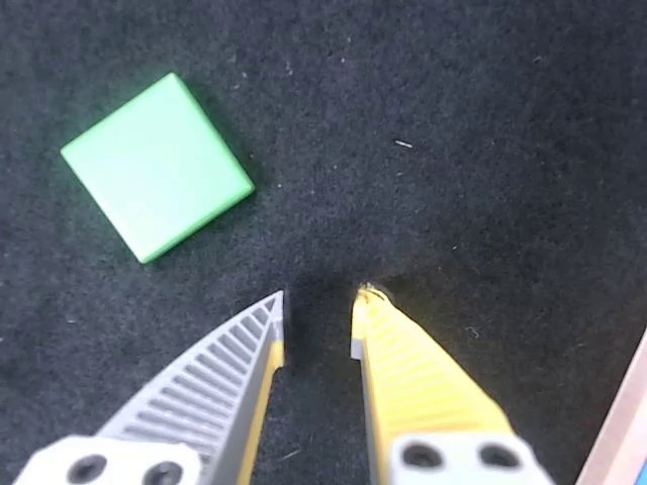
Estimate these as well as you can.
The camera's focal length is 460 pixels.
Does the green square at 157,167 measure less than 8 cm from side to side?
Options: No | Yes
Yes
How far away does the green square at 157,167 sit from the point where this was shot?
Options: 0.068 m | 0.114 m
0.114 m
